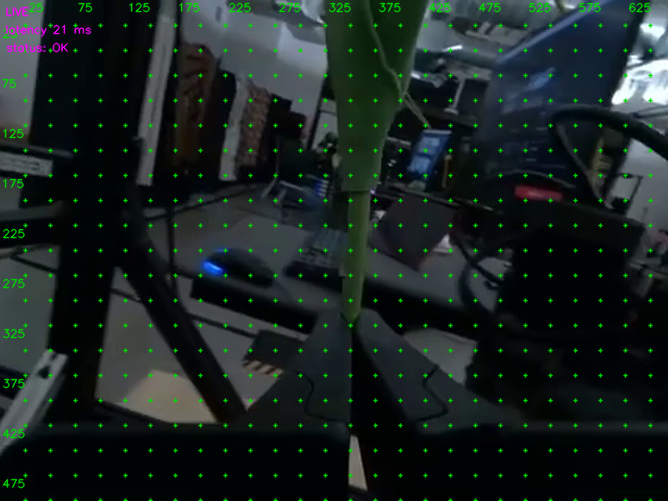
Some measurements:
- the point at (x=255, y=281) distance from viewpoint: 75.2cm
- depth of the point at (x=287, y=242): 98.5cm
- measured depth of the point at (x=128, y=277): 33.2cm
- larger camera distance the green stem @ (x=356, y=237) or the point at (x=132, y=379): the point at (x=132, y=379)
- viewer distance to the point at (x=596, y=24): 68.9cm
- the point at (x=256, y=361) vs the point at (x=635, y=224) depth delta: 36.4cm
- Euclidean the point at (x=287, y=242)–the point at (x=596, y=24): 65.6cm
